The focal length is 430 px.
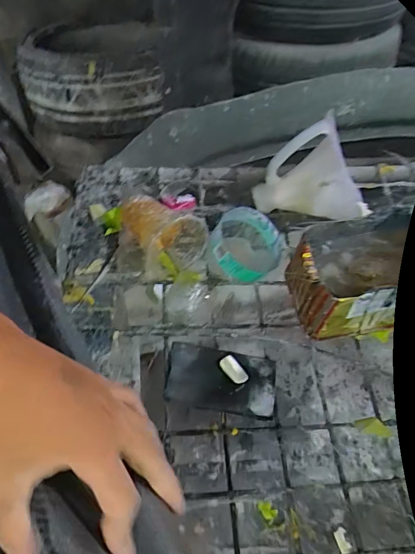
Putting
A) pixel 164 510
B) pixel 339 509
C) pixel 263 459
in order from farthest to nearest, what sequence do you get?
pixel 339 509 > pixel 263 459 > pixel 164 510

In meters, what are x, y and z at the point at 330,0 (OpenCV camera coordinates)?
(0.303, -0.677, 1.053)

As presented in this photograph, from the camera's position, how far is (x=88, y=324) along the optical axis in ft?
1.51

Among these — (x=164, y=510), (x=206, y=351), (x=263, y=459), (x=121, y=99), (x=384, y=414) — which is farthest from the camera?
(x=121, y=99)

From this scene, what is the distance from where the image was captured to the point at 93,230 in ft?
1.75

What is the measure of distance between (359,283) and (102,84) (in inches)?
42.40

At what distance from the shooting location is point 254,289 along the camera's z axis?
3.315ft

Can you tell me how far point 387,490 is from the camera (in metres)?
1.04

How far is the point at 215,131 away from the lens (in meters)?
1.07

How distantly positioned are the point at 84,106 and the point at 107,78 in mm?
125

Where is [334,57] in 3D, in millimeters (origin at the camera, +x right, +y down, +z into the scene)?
(357, -615, 1205)

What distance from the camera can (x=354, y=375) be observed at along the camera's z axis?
1.21 m

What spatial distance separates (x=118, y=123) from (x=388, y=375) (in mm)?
1078

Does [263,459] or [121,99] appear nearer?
[263,459]

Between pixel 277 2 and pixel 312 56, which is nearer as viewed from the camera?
pixel 277 2

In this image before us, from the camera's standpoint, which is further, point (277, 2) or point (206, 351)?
point (277, 2)

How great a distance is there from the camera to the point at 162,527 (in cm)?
28.8

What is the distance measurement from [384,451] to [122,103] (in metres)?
1.21

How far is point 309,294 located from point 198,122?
74.8cm

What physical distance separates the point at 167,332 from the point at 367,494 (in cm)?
85.5

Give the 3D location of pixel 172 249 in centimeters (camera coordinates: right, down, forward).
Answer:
(-4.3, -3.4, 52.5)

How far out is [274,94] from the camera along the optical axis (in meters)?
1.02

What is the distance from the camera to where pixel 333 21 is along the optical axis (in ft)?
3.63
